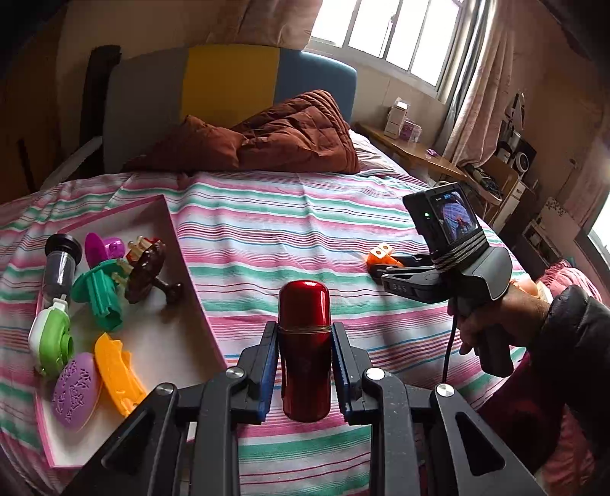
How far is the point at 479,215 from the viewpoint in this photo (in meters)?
1.584

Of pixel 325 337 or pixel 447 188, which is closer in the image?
pixel 325 337

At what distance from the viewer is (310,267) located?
0.288 metres

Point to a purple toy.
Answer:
(104, 248)

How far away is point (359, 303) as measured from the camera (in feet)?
0.869

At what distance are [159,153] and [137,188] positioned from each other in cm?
8.0

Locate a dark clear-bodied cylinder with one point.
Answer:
(61, 263)

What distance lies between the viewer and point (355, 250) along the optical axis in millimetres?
335

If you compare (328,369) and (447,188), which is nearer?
(328,369)

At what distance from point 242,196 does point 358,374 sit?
0.352 meters

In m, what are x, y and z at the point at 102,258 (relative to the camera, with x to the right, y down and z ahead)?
(-0.208, -0.009, 0.178)

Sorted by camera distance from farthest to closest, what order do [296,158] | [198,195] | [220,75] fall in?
[220,75] > [296,158] > [198,195]

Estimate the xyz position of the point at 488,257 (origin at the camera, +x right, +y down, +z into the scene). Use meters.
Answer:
(0.181, -0.009, 0.175)

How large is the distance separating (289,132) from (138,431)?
545 millimetres

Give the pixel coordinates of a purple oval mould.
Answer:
(74,385)

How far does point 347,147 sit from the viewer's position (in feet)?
1.757

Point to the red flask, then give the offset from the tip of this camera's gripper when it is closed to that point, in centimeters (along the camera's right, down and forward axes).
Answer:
(304,349), offset (0.1, 0.3, -2.9)

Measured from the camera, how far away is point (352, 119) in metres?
1.175

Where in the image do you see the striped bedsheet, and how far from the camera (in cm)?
(297, 225), 34.6 cm

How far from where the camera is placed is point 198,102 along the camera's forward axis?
68.7cm

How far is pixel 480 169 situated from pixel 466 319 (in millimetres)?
1895

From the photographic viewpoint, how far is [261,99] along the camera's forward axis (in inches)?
29.92
